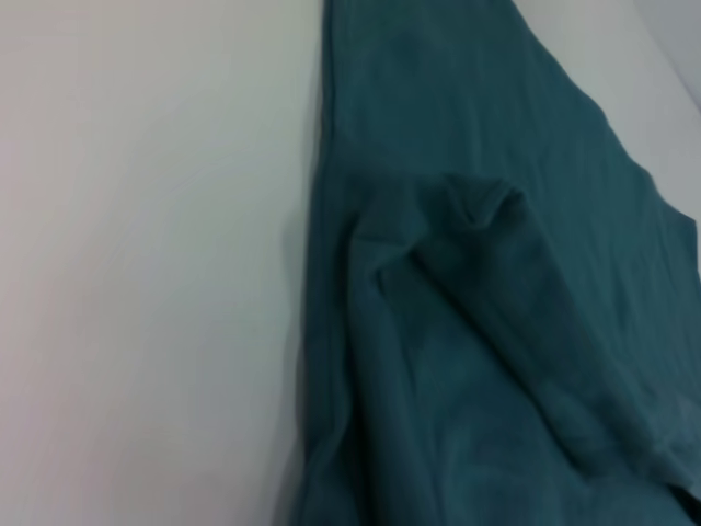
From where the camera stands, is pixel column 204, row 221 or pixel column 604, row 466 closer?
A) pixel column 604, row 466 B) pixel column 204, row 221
B
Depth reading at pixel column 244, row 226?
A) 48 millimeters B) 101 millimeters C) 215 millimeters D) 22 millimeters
C
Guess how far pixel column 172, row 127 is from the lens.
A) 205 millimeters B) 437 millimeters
A
